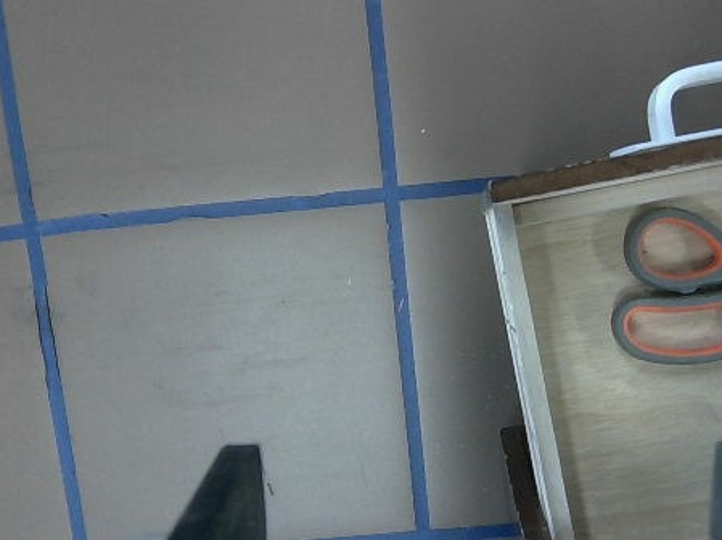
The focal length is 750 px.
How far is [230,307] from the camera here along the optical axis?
0.510 metres

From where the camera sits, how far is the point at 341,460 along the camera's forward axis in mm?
515

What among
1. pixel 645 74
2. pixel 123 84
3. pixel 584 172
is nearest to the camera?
pixel 584 172

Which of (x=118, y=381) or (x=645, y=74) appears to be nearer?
(x=645, y=74)

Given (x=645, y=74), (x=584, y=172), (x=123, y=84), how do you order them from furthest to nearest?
1. (x=123, y=84)
2. (x=645, y=74)
3. (x=584, y=172)

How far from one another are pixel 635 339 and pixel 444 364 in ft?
0.534

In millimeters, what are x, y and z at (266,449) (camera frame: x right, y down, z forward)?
(-64, 122, 520)

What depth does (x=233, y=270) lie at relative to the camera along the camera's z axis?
0.506 m

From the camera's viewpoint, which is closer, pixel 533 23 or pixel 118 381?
pixel 533 23

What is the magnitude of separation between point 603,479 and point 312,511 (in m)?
0.225

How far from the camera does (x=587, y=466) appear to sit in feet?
1.215

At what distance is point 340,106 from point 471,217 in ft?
0.363

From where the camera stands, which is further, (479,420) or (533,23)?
(479,420)

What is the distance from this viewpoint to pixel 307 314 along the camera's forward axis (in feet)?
1.656

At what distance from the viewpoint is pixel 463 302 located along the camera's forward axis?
0.492 metres

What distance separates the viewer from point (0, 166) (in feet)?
1.686

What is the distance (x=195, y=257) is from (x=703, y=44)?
0.355m

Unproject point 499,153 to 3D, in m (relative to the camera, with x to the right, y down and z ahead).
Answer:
(0.089, -0.075, 0.478)

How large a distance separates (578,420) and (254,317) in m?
0.231

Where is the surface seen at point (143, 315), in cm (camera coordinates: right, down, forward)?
(-14.4, 3.0, 51.7)

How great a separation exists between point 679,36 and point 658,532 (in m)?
0.299

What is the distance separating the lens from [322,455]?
516 mm

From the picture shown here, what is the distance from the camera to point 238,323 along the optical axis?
1.675ft
